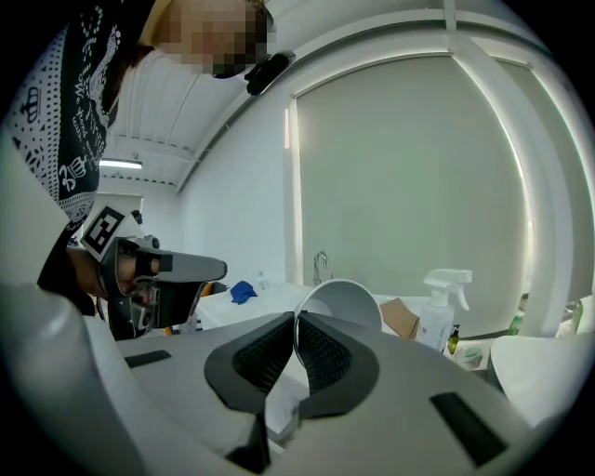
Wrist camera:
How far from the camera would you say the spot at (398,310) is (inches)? 17.1
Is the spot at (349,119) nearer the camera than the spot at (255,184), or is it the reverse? spot at (349,119)
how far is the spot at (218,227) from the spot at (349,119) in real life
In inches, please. 63.9
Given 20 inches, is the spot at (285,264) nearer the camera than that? No.
